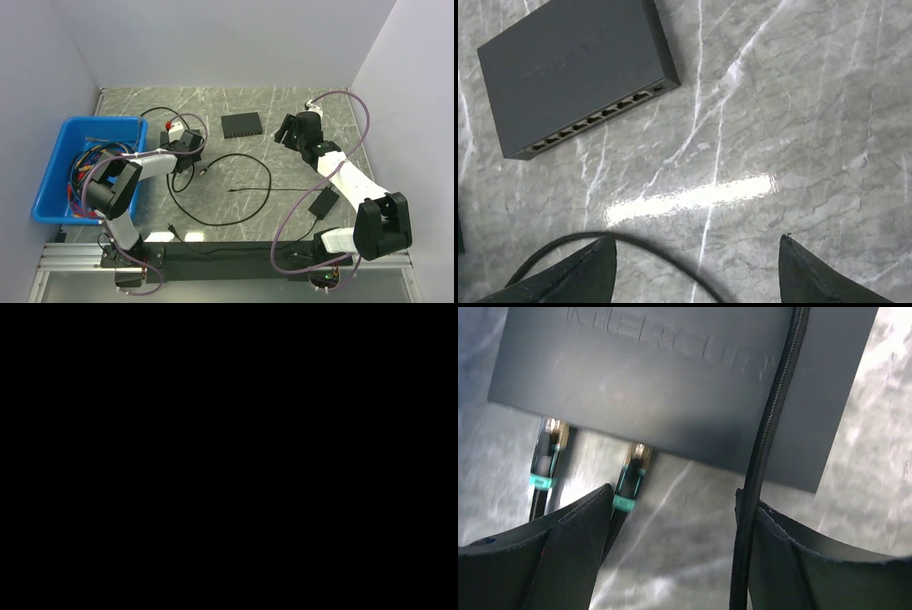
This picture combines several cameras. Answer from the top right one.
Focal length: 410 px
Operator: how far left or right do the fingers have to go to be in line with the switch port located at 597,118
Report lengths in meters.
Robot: For the switch port located at 597,118: 0.083 m to the left.
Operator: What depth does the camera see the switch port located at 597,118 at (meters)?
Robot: The camera is 0.313 m from the switch port located at 597,118.
